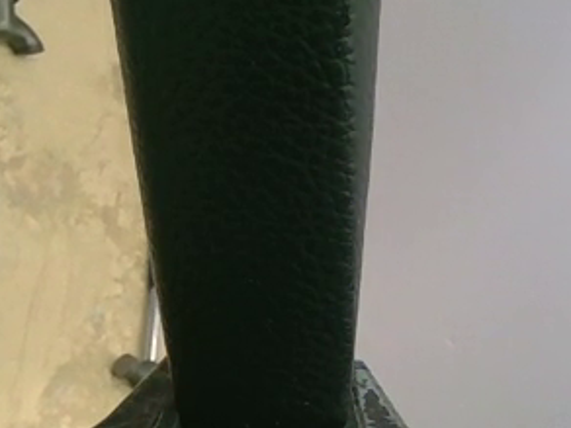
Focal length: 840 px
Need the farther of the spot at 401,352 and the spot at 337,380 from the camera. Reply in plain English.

In terms of distance to the camera, between the spot at 401,352 and the spot at 337,380 the larger belongs to the spot at 401,352.

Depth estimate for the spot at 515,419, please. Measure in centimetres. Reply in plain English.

From the viewpoint of this photo, the spot at 515,419 is 73.3 cm away.

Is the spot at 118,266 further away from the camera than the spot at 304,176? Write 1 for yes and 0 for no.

1

